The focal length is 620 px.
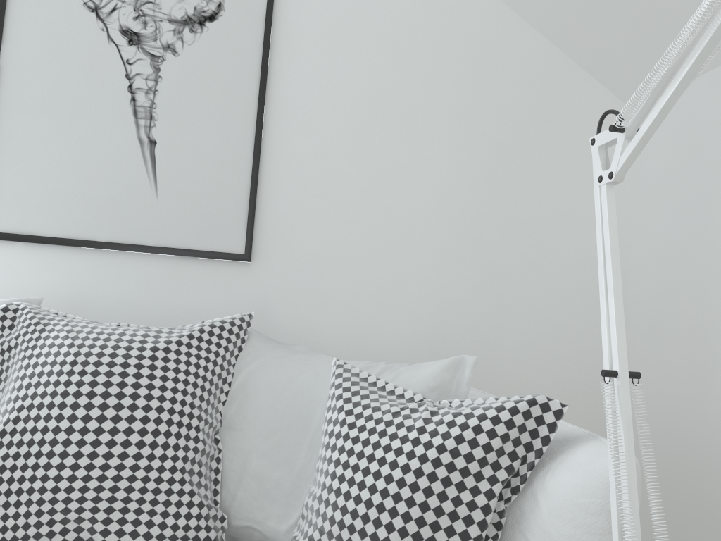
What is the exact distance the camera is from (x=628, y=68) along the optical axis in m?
1.83

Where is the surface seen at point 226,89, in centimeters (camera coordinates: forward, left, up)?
(176, 38, 51)

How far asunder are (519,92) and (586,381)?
35.7 inches

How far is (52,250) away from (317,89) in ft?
2.80

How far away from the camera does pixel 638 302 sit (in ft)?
6.11

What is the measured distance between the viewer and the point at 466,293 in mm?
1852

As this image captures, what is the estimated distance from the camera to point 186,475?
113 centimetres

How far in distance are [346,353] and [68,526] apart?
34.4 inches

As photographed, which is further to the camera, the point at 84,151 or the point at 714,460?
the point at 84,151

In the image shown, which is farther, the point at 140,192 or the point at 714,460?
the point at 140,192

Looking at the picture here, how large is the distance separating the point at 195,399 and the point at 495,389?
3.18 ft

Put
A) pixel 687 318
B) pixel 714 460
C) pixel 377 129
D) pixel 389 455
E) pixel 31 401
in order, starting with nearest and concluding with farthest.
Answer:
1. pixel 389 455
2. pixel 31 401
3. pixel 714 460
4. pixel 687 318
5. pixel 377 129

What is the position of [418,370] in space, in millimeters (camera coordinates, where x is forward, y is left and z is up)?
(1229, -114, -196)

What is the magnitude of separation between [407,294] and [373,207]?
0.27 meters

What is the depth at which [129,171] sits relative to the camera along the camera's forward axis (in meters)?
1.70

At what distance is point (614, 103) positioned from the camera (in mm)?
1970

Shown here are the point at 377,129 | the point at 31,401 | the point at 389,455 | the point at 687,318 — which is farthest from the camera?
the point at 377,129

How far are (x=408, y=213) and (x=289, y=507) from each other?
3.09 ft

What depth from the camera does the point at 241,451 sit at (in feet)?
4.04

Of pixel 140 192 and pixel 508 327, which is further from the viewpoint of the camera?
pixel 508 327

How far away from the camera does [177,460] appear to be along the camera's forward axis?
1126 mm

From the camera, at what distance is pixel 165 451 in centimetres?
112

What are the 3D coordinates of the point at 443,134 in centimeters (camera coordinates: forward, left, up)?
(187, -25, 41)
